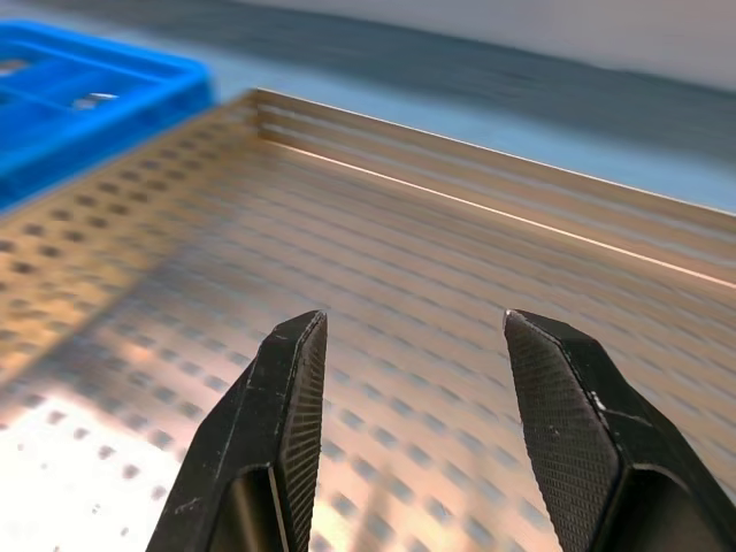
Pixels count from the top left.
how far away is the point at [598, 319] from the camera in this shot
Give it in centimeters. I'd say 22.4 centimeters.
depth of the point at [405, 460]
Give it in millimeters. It's about 174 millimeters away.
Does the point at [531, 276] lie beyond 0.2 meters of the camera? yes
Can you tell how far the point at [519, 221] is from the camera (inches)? Roughly 11.0 inches.
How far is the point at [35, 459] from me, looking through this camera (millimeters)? Somewhere near 172 millimeters.
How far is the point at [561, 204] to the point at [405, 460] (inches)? Close to 7.3 inches.
